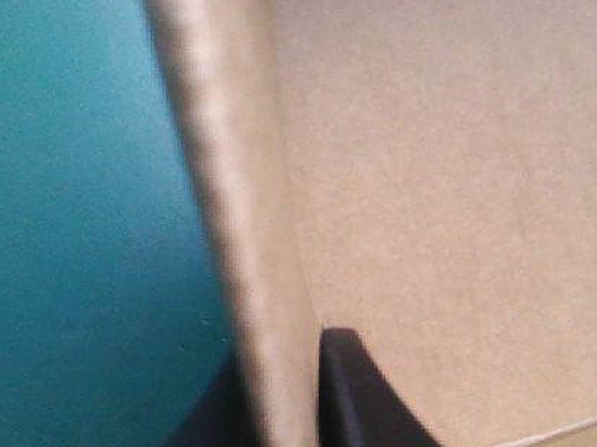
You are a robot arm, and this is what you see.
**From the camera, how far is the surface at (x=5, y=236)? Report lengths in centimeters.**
25.9 cm

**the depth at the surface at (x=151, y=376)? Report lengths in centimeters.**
26.5 cm

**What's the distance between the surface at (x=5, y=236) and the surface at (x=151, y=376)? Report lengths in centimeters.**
7.3 cm

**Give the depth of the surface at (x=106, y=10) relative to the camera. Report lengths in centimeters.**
26.2 cm

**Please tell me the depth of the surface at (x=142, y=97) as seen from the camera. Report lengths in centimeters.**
26.3 cm

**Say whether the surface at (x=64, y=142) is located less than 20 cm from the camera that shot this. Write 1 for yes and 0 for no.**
0

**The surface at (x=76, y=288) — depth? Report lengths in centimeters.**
26.2 cm

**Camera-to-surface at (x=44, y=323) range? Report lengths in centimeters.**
26.1 cm

